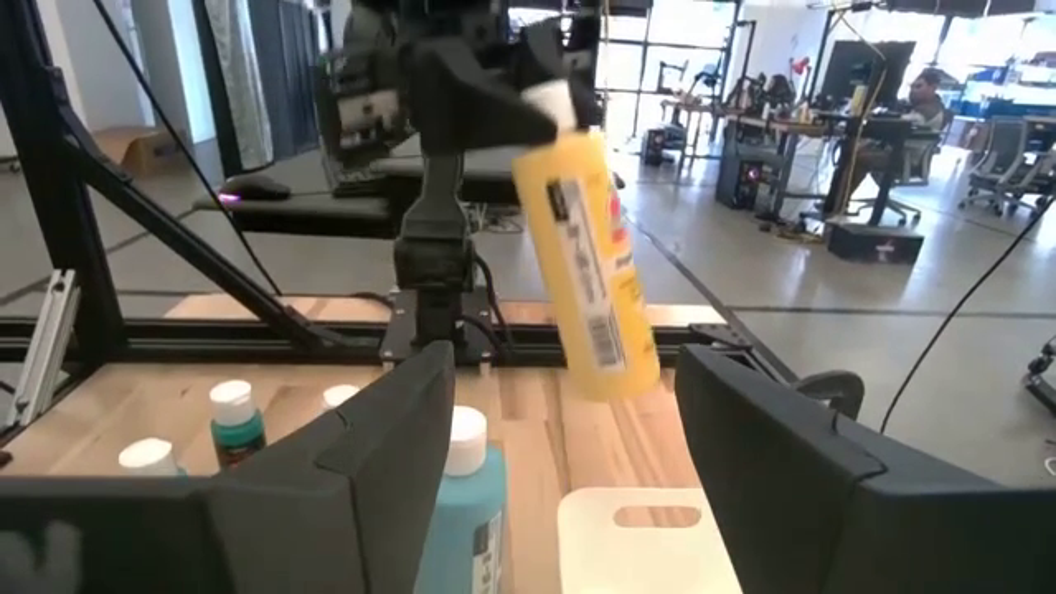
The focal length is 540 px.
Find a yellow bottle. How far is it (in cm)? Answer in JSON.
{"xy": [570, 200], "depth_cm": 16.4}
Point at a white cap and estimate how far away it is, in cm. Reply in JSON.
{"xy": [467, 451], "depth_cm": 24.8}
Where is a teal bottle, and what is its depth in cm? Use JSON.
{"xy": [240, 439], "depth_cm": 37.7}
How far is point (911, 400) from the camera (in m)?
2.210
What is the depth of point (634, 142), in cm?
518.7
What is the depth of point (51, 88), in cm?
47.3
